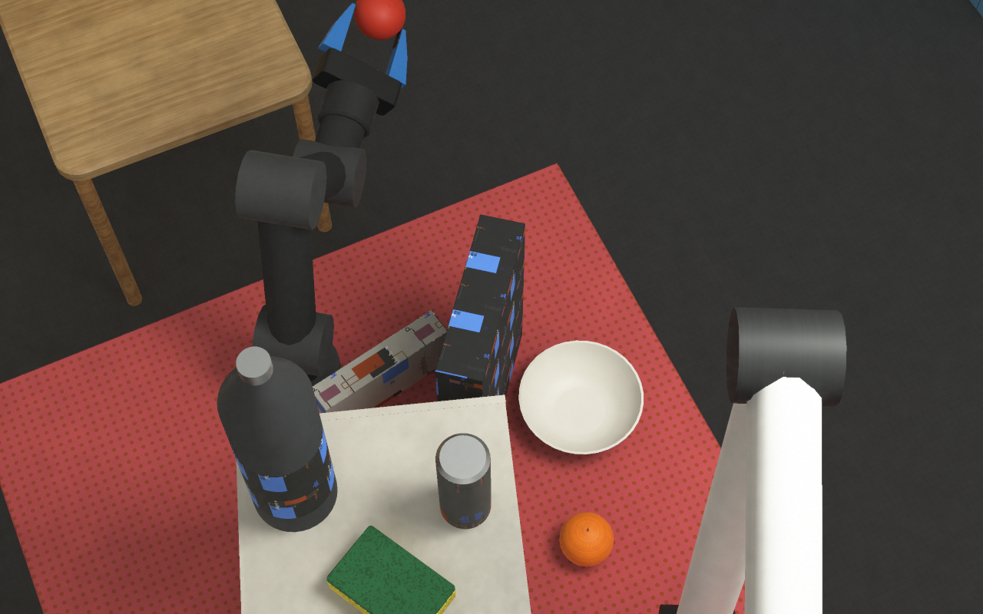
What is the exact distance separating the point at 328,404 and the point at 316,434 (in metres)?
0.447

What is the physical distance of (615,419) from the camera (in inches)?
77.50

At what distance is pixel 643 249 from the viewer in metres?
2.945

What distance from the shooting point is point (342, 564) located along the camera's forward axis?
1.556 meters

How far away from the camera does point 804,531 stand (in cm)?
115.3

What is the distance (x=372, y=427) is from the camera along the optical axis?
65.18 inches

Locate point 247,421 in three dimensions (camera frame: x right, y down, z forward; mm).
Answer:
(-216, 102, 1384)

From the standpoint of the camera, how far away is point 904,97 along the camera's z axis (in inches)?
122.25

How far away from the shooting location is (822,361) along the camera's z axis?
1180 millimetres

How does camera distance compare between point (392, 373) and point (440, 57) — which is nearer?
point (392, 373)

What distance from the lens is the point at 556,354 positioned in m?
1.981

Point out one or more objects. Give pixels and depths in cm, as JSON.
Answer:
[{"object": "box", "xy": [485, 315], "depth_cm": 172.9}, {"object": "bottle", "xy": [278, 440], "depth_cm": 139.6}]

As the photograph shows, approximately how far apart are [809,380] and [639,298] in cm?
171.5

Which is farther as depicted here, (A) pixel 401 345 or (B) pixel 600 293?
(B) pixel 600 293

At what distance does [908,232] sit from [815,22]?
51.4cm

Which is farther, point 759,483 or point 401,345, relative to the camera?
point 401,345

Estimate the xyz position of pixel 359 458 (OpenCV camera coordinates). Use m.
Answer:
(-0.138, 0.159, 1.639)

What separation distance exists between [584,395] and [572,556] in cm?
23.0
